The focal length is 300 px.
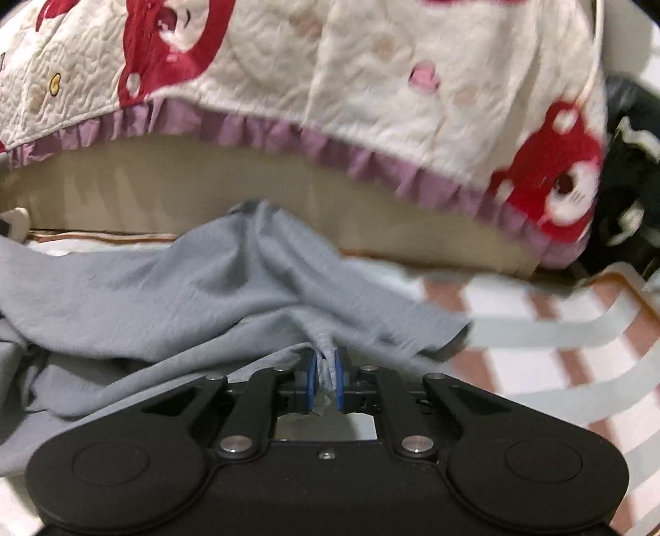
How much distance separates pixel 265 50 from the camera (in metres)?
0.288

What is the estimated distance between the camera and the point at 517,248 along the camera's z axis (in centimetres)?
46.5

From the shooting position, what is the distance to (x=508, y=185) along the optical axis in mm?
383

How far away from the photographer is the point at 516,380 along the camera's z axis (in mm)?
329

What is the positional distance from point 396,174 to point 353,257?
16.4 centimetres

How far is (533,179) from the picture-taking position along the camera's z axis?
364 mm

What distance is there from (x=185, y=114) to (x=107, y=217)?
298 millimetres

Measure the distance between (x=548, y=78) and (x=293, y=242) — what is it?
0.442 meters

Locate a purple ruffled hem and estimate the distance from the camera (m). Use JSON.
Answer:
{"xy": [288, 132], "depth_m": 0.356}

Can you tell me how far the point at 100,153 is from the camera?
374 millimetres

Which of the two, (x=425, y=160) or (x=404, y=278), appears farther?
(x=404, y=278)

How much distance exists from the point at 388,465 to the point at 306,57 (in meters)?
0.395

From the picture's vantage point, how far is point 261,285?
0.365 metres

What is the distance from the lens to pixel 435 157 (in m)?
0.331

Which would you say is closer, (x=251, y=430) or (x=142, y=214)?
(x=251, y=430)

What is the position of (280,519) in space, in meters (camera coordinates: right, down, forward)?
(-0.007, 0.037, 0.038)

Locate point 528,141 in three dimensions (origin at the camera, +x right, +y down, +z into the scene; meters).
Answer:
(0.292, -0.205, 0.332)

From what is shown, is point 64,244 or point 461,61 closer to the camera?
point 461,61
